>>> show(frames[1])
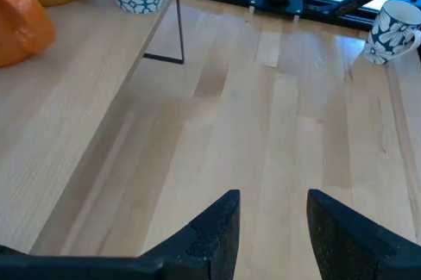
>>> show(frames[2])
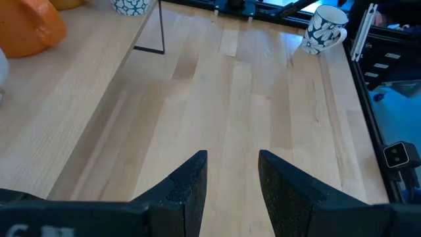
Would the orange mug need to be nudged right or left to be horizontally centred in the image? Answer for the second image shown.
Right.

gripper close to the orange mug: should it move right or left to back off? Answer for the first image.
Right.

